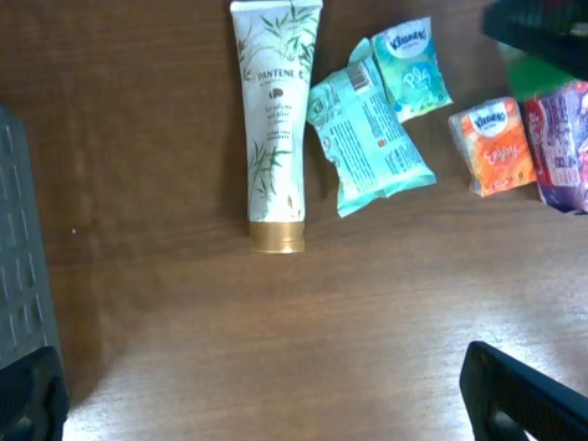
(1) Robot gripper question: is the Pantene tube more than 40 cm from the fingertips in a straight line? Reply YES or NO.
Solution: NO
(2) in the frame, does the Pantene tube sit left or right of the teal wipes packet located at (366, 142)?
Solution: left
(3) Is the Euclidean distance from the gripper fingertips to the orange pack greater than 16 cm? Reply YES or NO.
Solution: YES
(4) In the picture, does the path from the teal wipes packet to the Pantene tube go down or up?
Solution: up
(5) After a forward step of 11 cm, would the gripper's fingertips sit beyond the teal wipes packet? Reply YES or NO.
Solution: NO
